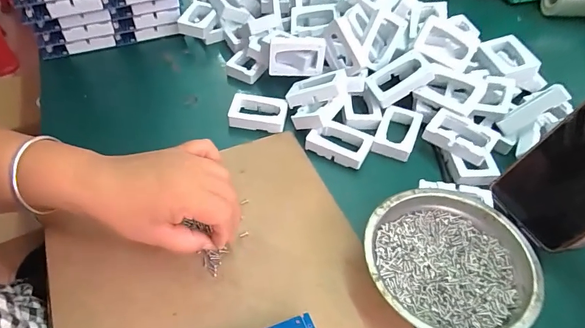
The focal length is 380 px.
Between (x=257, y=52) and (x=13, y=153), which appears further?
(x=257, y=52)

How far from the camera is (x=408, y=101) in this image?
43.7 cm

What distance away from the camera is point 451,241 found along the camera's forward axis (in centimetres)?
33.4

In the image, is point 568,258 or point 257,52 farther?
point 257,52

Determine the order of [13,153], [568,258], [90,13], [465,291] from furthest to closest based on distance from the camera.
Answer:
[90,13]
[568,258]
[465,291]
[13,153]

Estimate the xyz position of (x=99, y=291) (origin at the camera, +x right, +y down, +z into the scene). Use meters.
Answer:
(-0.161, 0.107, 0.295)

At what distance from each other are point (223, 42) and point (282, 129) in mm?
192

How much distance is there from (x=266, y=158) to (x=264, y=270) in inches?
4.87

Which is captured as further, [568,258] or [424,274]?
[568,258]

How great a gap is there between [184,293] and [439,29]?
38.5 centimetres

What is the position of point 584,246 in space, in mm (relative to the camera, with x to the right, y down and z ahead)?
(255, 74, 356)

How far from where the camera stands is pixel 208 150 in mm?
314

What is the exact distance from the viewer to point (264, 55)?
1.531 feet

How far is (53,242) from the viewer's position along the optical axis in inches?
12.41

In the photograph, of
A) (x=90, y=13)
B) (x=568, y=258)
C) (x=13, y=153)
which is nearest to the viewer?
(x=13, y=153)

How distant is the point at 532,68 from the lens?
442mm

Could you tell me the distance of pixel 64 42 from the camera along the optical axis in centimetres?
47.4

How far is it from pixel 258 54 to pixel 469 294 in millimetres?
337

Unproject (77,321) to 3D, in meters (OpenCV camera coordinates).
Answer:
(-0.170, 0.125, 0.277)

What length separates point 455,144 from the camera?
0.392 meters

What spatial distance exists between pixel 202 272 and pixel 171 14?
357mm

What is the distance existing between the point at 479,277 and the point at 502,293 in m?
0.018

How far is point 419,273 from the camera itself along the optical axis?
12.10 inches
